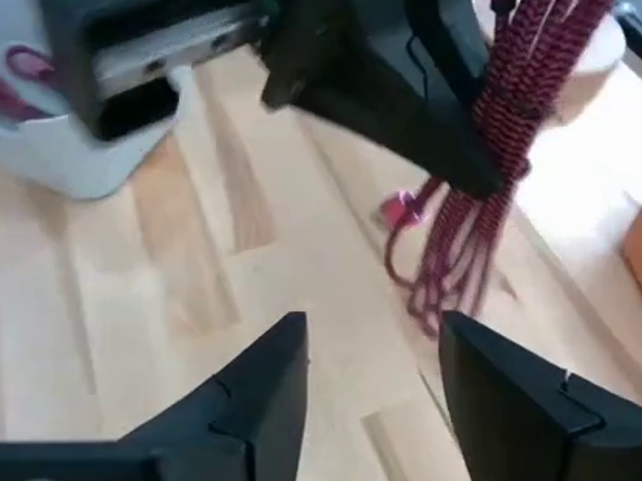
Okay, the point at x=391, y=147 versus the point at x=483, y=347: which one's closer to the camera? point at x=483, y=347
farther from camera: the point at x=517, y=460 or the point at x=209, y=125? point at x=209, y=125
Of the point at x=101, y=2 and the point at x=8, y=63, which one is farther from the camera? point at x=8, y=63
How far apart are the point at x=101, y=2 and the point at x=517, y=460 in real space, point to point? (in centimetres) 11.6
Could you tell me how far apart the point at x=334, y=187 and the point at x=391, y=147 really are? (in centimetres) 21.0
